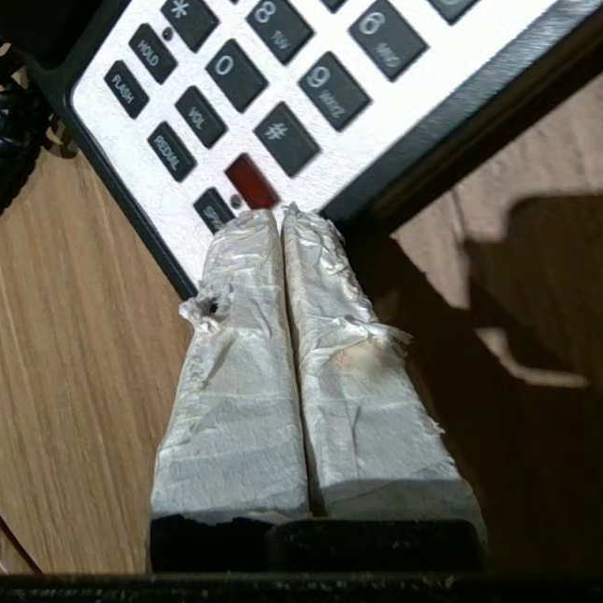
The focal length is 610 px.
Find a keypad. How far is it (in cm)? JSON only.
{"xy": [280, 39], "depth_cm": 13.6}
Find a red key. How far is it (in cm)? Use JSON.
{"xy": [251, 181], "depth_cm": 14.6}
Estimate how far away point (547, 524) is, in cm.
15.5
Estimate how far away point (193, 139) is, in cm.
15.5
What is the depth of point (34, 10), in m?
0.161
